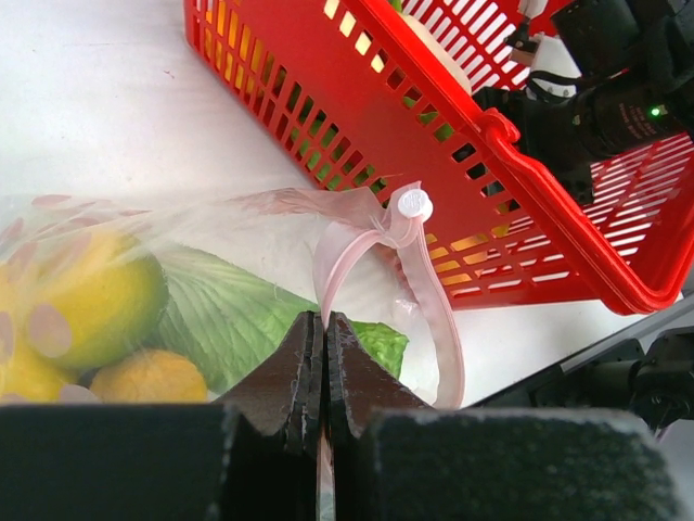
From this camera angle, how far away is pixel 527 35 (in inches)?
16.71

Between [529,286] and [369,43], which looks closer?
[369,43]

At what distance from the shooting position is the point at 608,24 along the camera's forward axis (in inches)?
12.38

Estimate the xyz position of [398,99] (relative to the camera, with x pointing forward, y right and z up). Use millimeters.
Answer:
(303, 33, 103)

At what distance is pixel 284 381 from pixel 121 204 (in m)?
0.362

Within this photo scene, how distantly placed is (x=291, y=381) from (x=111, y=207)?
35.4 centimetres

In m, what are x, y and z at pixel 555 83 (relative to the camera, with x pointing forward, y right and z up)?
(0.389, 0.170, 0.145)

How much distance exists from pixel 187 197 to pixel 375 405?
15.12 inches

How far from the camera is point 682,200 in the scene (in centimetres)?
34.7

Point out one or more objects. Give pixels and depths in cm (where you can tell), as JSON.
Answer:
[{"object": "yellow fruit", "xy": [99, 294]}, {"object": "basket wall", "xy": [538, 185], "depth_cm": 26.5}, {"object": "white slider", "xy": [415, 202]}, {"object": "green leaf", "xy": [225, 315]}]

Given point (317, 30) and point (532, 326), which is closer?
point (317, 30)

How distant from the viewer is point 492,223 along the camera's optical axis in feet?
1.054

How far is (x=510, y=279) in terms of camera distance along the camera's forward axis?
1.165ft

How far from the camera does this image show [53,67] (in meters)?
0.406

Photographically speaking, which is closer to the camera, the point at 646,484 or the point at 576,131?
the point at 646,484

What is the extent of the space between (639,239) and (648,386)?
7.59 inches

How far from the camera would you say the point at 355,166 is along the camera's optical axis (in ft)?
1.296

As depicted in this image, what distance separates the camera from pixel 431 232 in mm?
382
